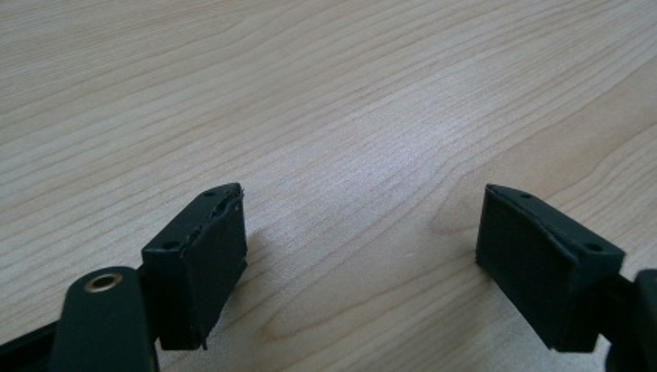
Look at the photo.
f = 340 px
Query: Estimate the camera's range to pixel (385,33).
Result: 15.4 cm.
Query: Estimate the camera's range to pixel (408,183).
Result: 11.6 cm.
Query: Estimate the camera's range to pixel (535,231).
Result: 6.9 cm.
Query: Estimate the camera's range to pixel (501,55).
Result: 14.8 cm.
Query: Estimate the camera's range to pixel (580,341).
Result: 6.5 cm.
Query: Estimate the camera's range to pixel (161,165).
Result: 11.9 cm.
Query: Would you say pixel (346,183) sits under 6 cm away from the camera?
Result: No.
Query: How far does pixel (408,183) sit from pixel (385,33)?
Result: 8.0 cm.
